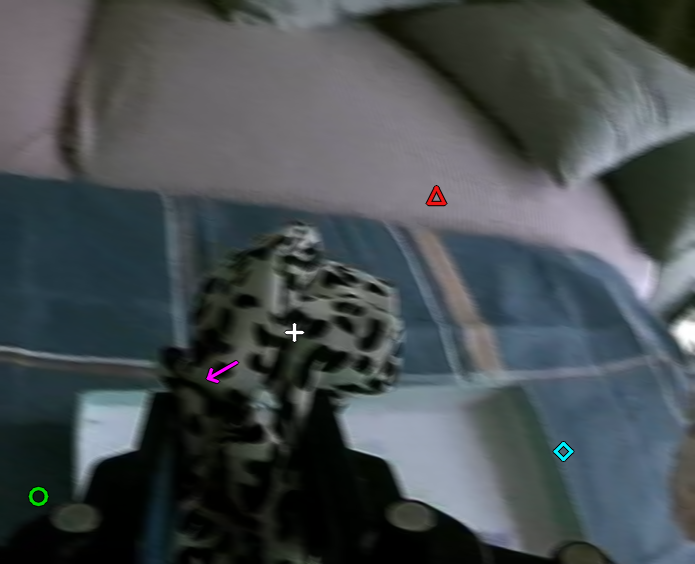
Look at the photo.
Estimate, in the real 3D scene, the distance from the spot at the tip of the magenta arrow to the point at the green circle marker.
Approximately 19.4 cm.
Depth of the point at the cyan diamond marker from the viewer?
Close to 39.7 cm.
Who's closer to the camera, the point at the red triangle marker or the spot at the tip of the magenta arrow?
The spot at the tip of the magenta arrow, by the look of it.
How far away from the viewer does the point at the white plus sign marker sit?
Looks like 11.6 cm.
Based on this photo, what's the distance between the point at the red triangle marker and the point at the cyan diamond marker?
Roughly 28.6 cm.
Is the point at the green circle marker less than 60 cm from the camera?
yes
